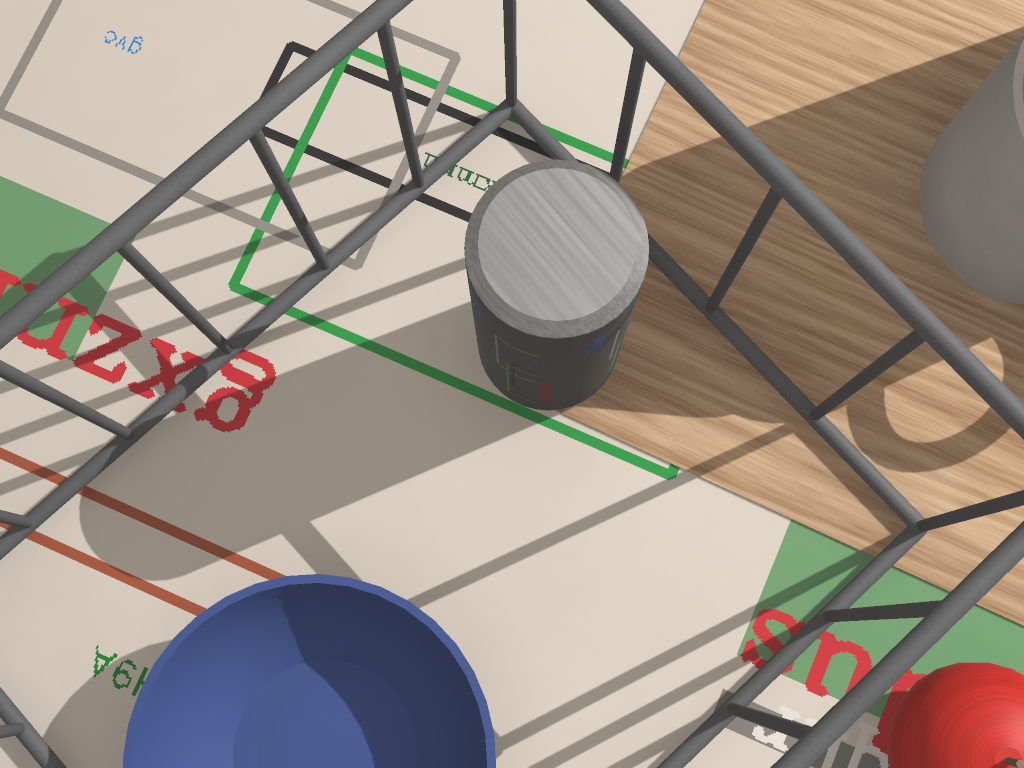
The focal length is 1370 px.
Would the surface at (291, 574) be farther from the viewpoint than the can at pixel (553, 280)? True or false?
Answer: True
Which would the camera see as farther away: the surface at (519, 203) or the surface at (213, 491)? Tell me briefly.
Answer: It's the surface at (213, 491).
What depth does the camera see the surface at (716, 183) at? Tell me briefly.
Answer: Somewhere near 0.531 m.
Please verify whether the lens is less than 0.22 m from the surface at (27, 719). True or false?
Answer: False
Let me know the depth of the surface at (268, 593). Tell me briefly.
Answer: The surface at (268, 593) sits about 0.467 m away.
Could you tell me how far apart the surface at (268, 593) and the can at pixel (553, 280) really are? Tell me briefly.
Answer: It's about 0.160 m.
